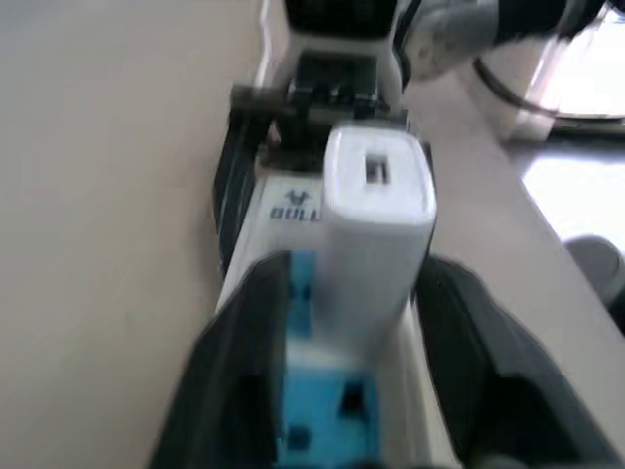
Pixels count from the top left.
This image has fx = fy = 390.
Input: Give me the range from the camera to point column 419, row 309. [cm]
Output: 10.3 centimetres
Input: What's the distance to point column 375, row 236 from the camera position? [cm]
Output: 8.4 centimetres
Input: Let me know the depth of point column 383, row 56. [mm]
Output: 163 millimetres
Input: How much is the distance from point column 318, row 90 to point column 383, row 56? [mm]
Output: 33 millimetres
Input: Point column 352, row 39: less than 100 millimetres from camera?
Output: no
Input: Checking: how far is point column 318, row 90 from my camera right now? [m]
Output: 0.156 metres
